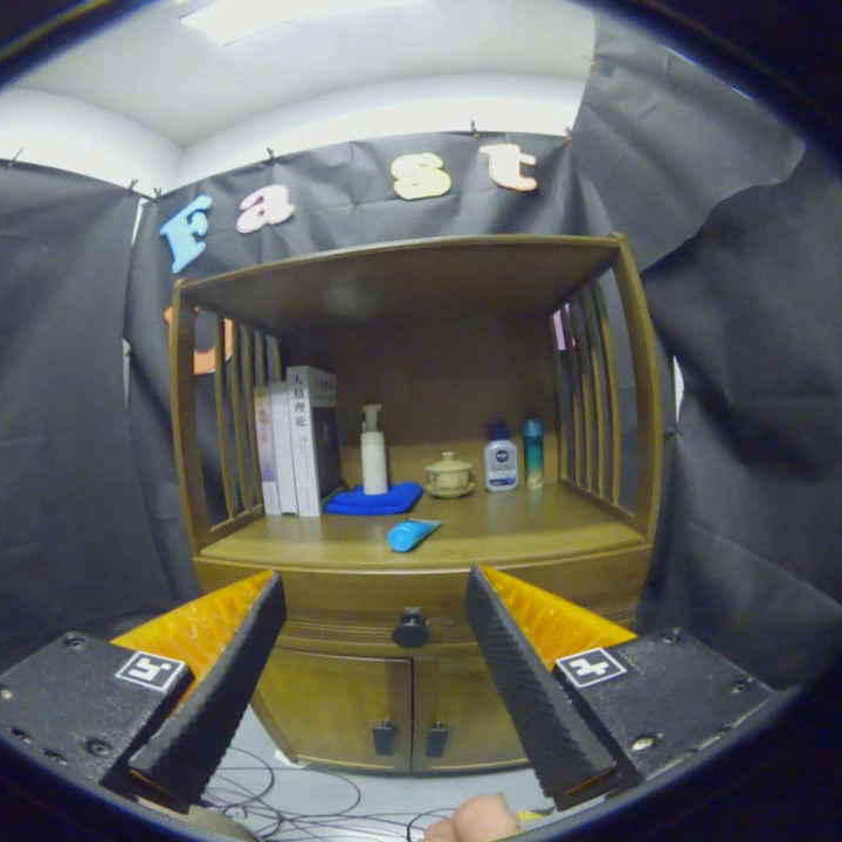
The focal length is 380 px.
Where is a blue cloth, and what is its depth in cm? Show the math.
Pixel: (352, 501)
Edges: (325, 505), (420, 496)
Size in pixels = √((420 − 325)² + (505 − 496)²) = 95 px
True size ≈ 15.4 cm
Depth = focal length × true size / size in pixels = 380 × 15.4 / 95 = 61.6 cm
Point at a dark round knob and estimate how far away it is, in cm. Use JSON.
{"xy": [409, 635], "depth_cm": 30.5}
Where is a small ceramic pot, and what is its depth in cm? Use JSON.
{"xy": [446, 471], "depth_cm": 61.2}
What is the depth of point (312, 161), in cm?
103.0
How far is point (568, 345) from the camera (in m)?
0.53
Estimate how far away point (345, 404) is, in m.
0.71
